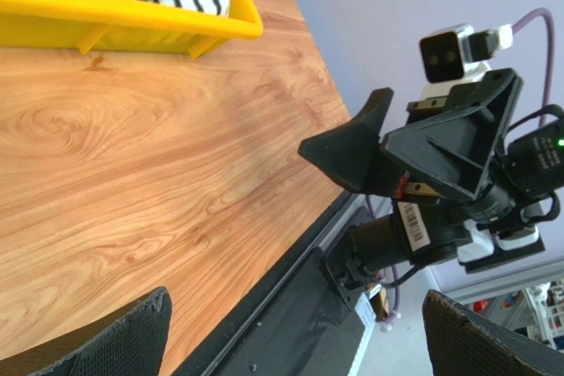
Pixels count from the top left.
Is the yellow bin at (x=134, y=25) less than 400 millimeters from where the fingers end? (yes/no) yes
